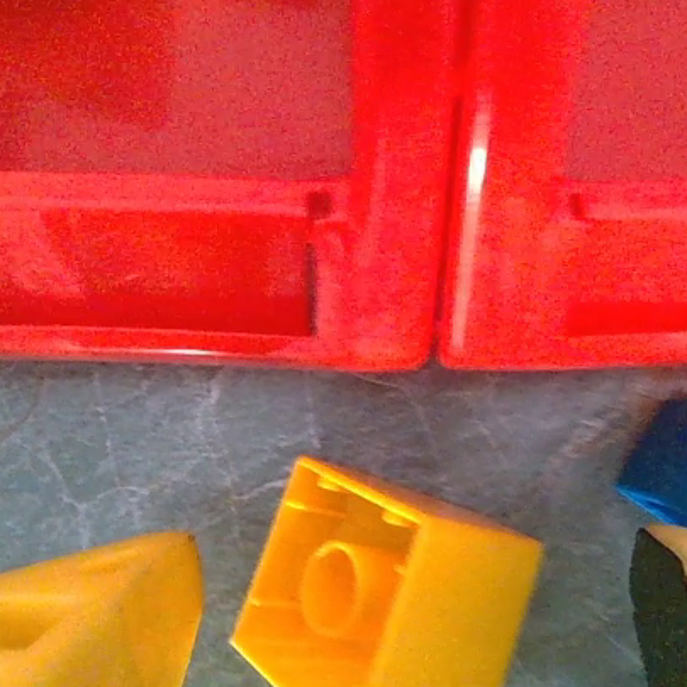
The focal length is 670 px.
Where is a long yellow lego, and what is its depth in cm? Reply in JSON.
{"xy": [384, 611], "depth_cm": 9.2}
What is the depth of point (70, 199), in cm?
7.7
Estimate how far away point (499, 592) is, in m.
0.098
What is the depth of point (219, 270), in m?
0.082
